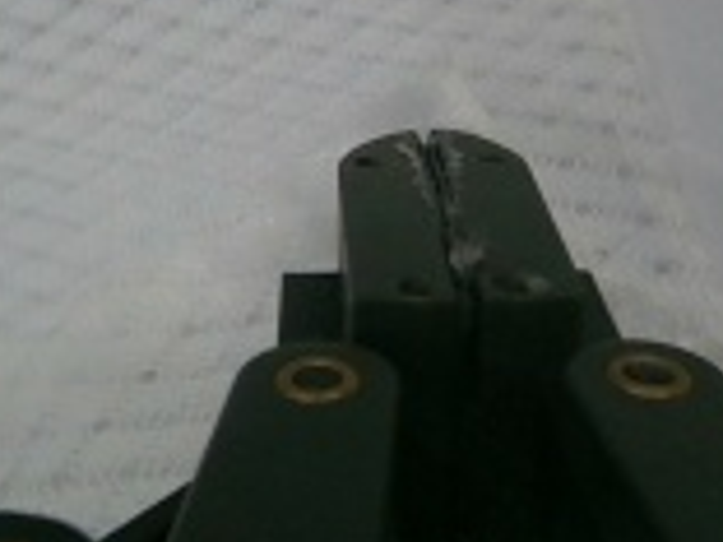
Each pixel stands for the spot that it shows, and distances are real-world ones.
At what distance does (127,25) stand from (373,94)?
43 mm

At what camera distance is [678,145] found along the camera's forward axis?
0.14m

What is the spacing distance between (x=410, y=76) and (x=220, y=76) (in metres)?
0.03

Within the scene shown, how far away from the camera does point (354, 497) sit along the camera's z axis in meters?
0.06

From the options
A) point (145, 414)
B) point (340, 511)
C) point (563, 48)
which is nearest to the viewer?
point (340, 511)

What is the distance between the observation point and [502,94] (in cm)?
14.4

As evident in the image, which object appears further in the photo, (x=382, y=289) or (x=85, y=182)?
(x=85, y=182)

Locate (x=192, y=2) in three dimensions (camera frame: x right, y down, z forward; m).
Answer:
(-0.027, -0.043, 0.159)

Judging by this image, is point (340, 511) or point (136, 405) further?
point (136, 405)

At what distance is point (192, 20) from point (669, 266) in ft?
0.27

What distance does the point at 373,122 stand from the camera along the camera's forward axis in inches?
5.69

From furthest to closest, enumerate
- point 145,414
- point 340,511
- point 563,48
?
1. point 563,48
2. point 145,414
3. point 340,511

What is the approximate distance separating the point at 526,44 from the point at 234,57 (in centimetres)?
4.5

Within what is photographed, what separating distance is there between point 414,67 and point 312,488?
0.312 ft

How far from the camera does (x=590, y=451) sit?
0.07 m

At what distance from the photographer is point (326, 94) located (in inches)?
5.87

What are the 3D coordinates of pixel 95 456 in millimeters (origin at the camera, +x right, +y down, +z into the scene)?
(-30, 20, 114)

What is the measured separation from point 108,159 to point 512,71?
0.06 meters

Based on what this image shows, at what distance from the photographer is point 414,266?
85mm

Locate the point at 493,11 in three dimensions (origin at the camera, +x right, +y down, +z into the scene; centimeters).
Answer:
(2.0, -3.9, 14.9)

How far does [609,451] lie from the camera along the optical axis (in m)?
0.07

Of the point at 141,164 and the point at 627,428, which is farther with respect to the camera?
the point at 141,164

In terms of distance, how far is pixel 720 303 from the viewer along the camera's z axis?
0.13 metres
